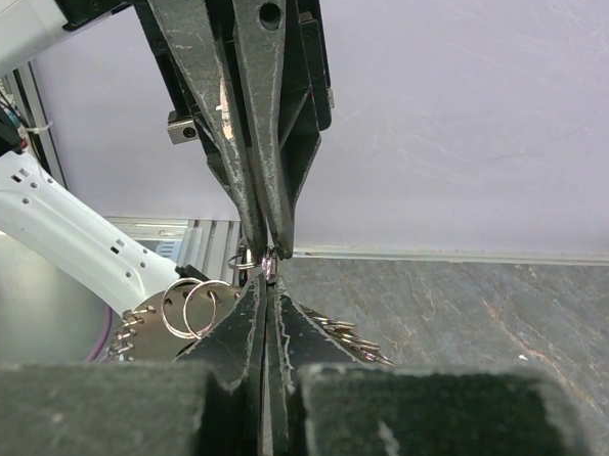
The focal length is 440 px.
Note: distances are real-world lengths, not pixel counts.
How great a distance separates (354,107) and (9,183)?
1.487ft

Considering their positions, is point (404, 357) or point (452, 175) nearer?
point (404, 357)

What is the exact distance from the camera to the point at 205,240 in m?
0.719

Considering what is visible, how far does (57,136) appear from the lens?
25.55 inches

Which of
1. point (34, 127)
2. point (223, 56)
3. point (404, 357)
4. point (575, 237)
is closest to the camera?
point (223, 56)

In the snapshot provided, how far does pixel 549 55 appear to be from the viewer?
61.4 centimetres

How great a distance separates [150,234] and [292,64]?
1.957ft

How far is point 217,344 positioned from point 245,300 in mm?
32

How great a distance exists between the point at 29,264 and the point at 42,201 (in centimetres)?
33.2

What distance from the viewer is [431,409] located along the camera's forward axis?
0.105 ft

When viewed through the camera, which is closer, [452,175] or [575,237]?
[452,175]

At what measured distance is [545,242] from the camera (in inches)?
32.13

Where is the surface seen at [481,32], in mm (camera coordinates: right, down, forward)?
(228, -253, 591)

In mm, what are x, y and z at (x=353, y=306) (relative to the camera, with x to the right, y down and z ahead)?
(68, 111, 631)

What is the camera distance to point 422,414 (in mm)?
32

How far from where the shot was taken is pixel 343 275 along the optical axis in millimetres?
679

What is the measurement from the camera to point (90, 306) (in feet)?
1.919

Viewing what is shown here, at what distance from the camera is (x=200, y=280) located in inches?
17.11

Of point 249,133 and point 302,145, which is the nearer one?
point 249,133

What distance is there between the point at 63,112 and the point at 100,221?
0.318 meters

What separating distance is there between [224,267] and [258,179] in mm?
541

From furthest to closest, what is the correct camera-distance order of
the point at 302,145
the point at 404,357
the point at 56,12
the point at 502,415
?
the point at 404,357 > the point at 56,12 > the point at 302,145 > the point at 502,415

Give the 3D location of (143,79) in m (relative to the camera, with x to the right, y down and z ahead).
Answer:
(-0.224, -0.207, 0.602)
